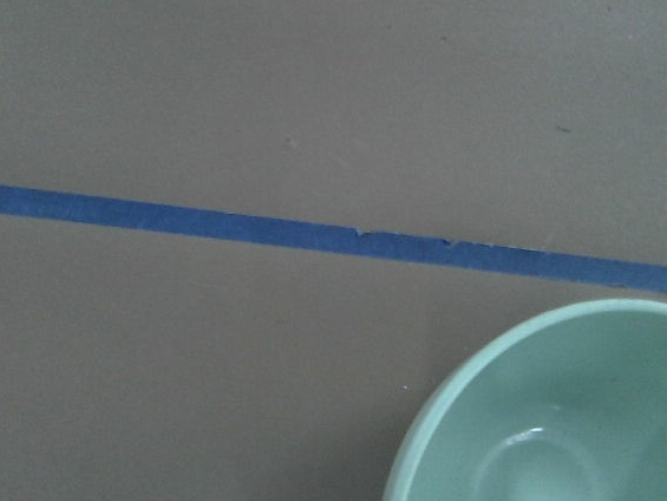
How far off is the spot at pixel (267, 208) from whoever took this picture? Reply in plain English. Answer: About 192 millimeters.
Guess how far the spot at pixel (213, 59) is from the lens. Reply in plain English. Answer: About 198 millimeters from the camera.
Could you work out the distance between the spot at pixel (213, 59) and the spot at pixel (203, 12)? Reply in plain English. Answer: Just about 18 millimeters.
